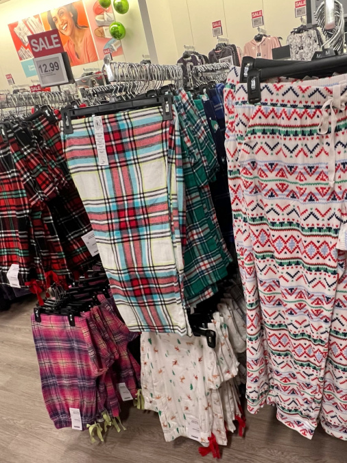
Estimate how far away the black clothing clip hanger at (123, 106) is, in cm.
100.6
